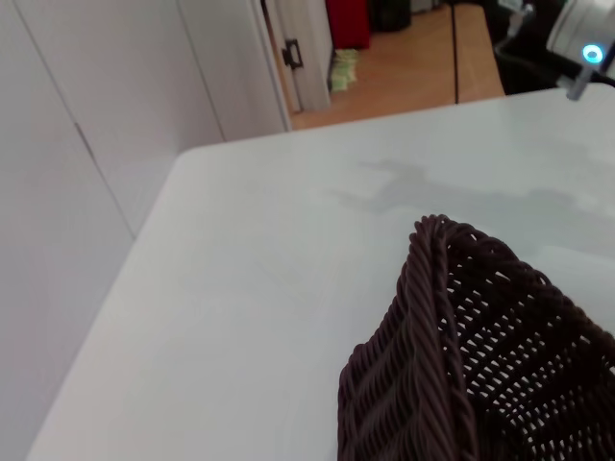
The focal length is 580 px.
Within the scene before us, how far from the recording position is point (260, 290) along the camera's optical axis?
26.60 inches

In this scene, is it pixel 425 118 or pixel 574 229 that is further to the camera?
pixel 425 118

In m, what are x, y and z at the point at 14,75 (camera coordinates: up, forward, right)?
(0.163, 0.611, -0.296)

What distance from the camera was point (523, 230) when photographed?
25.69 inches

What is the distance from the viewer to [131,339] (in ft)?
2.180

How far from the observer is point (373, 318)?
59.9cm

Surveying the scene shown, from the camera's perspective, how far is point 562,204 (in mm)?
673

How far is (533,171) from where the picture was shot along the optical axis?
28.89 inches

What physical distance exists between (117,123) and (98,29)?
0.124m

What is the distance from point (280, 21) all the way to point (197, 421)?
7.264ft

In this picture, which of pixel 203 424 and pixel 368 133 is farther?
pixel 368 133

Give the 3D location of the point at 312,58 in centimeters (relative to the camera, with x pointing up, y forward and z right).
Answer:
(76.8, 257.4, 5.1)

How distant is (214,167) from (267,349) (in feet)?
1.385

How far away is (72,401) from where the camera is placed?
2.001 ft

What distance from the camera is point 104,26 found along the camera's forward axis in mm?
803

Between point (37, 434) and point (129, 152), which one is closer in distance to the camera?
point (37, 434)

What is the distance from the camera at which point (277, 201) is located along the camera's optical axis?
0.818m

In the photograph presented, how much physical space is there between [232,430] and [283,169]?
0.448 metres

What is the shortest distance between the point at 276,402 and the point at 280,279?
17.2cm

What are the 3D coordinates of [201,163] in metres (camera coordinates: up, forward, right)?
(0.114, 0.962, -0.164)

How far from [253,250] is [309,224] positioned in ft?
0.264
